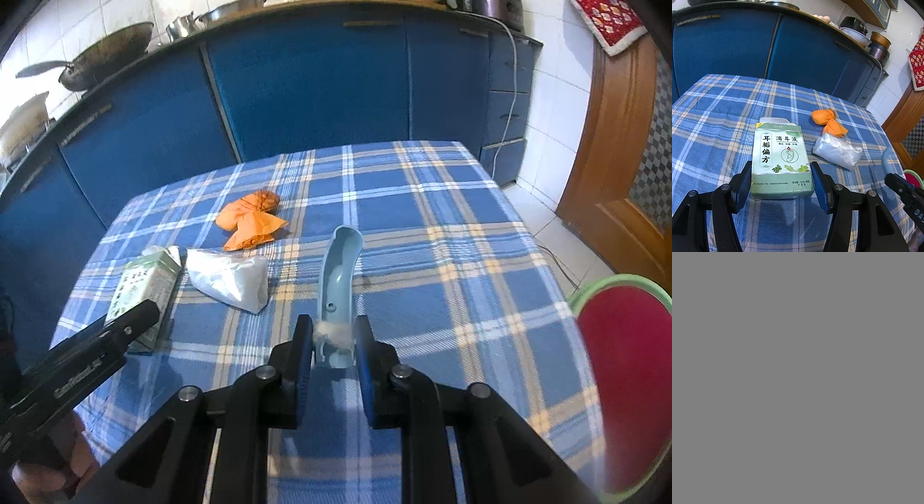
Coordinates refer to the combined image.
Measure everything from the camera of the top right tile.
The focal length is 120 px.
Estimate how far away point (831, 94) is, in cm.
72.7
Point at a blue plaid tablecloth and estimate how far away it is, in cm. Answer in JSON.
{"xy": [708, 135], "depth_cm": 14.5}
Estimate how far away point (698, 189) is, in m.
0.096
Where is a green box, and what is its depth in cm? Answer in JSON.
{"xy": [781, 161], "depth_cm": 11.2}
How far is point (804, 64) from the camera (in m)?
0.485
